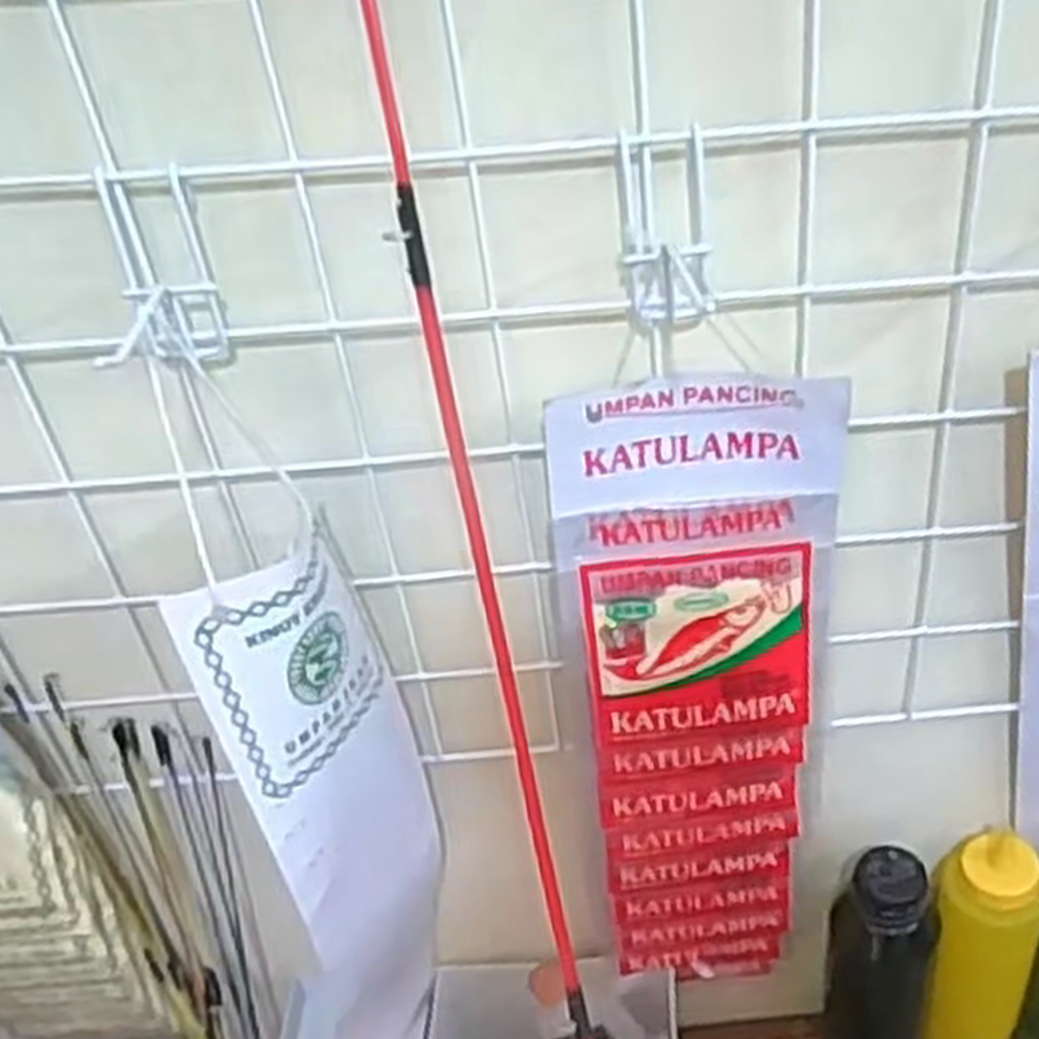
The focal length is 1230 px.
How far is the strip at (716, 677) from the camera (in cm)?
60.0
